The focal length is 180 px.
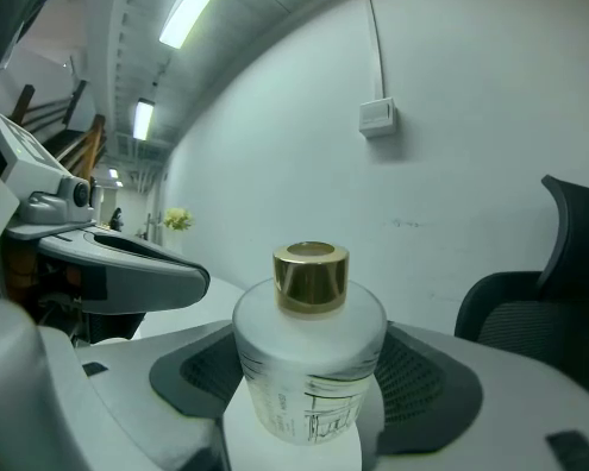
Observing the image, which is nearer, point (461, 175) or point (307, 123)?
point (461, 175)

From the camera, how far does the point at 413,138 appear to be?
334 mm

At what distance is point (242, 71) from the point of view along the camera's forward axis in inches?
42.09

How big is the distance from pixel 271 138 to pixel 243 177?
23.8 cm

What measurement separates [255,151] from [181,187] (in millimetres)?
1439

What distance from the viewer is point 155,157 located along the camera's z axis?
3.37m

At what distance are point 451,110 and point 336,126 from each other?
1.061 feet

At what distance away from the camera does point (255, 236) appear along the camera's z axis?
2.387 ft

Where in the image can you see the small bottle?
(309, 364)

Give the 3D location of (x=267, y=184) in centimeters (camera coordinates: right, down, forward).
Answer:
(-11.1, -20.0, 69.5)

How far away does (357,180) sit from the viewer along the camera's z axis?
1.414 ft

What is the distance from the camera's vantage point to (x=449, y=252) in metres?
0.28

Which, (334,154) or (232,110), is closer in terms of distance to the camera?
(334,154)

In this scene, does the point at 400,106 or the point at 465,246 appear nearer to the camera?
the point at 465,246

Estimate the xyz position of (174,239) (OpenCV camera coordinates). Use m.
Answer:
(-0.586, 0.025, 0.801)

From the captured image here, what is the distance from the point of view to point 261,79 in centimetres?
85.0

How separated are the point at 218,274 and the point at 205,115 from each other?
1575 mm

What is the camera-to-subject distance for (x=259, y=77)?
86.1 centimetres
